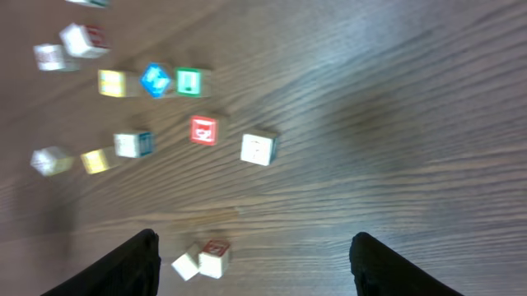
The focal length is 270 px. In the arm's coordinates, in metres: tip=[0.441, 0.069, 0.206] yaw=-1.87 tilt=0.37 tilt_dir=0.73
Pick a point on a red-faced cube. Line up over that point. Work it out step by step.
Red-faced cube: pixel (215, 255)
Spot straight below the gripper: (322, 136)
Gap right in the image ≈ -0.121 m
Gap up in the image ≈ -0.159 m
Image right, in the arm's axes = (cos(yaw), sin(yaw)) = (cos(-1.87), sin(-1.87)) = (-0.295, -0.956)
Image up, in the arm's axes = (-sin(yaw), cos(yaw)) = (0.956, -0.295)
Move = gap right × image right + gap up × image up = -0.121 × (-0.295, -0.956) + (-0.159) × (0.956, -0.295) = (-0.116, 0.163) m
Target = tip + move = (0.441, 0.069) + (-0.116, 0.163) = (0.325, 0.232) m
Distance to move = √((-0.116)² + 0.163²) = 0.200 m
Lined up to begin with (within 0.02 m)? 0.200 ≥ 0.02, so no
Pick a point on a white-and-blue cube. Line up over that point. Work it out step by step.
White-and-blue cube: pixel (134, 142)
Spot straight below the gripper: (322, 136)
Gap right in the image ≈ -0.227 m
Gap up in the image ≈ -0.020 m
Image right, in the arm's axes = (cos(yaw), sin(yaw)) = (cos(-1.87), sin(-1.87)) = (-0.295, -0.956)
Image up, in the arm's axes = (-sin(yaw), cos(yaw)) = (0.956, -0.295)
Move = gap right × image right + gap up × image up = -0.227 × (-0.295, -0.956) + (-0.020) × (0.956, -0.295) = (0.048, 0.223) m
Target = tip + move = (0.441, 0.069) + (0.048, 0.223) = (0.489, 0.292) m
Distance to move = √(0.048² + 0.223²) = 0.228 m
Lined up to begin with (within 0.02 m)? 0.228 ≥ 0.02, so no
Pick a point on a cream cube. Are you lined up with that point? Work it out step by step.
Cream cube: pixel (52, 161)
Spot straight below the gripper: (322, 136)
Gap right in the image ≈ -0.389 m
Gap up in the image ≈ -0.062 m
Image right, in the arm's axes = (cos(yaw), sin(yaw)) = (cos(-1.87), sin(-1.87)) = (-0.295, -0.956)
Image up, in the arm's axes = (-sin(yaw), cos(yaw)) = (0.956, -0.295)
Move = gap right × image right + gap up × image up = -0.389 × (-0.295, -0.956) + (-0.062) × (0.956, -0.295) = (0.055, 0.390) m
Target = tip + move = (0.441, 0.069) + (0.055, 0.390) = (0.496, 0.459) m
Distance to move = √(0.055² + 0.390²) = 0.394 m
Lined up (within 0.02 m)? 0.394 ≥ 0.02, so no
